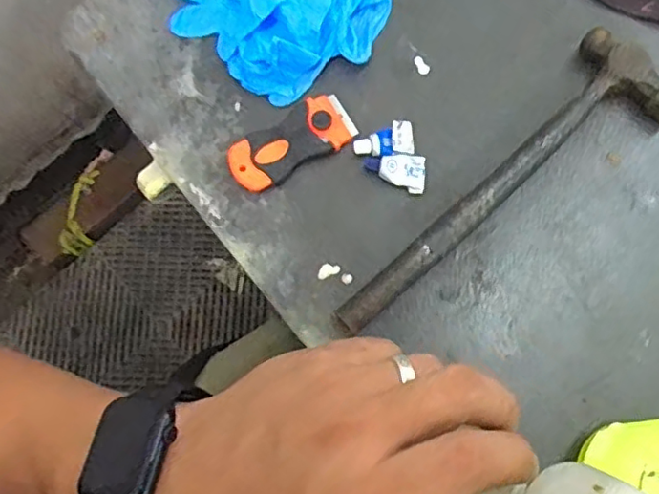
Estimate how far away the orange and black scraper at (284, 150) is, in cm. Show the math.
Edges: (233, 179), (345, 110)
Real size ≈ 9.8 cm
Size in the image = √((345 − 233)² + (179 − 110)²) = 132 px
Focal length ≈ 610 px
Distance from the camera = focal length × real size / size in the image = 610 × 9.8 / 132 = 45.3 cm
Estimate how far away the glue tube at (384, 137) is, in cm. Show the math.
Edges: (352, 142), (413, 137)
Real size ≈ 4.6 cm
Size in the image = √((413 − 352)² + (142 − 137)²) = 61 px
Distance from the camera = focal length × real size / size in the image = 610 × 4.6 / 61 = 46.0 cm
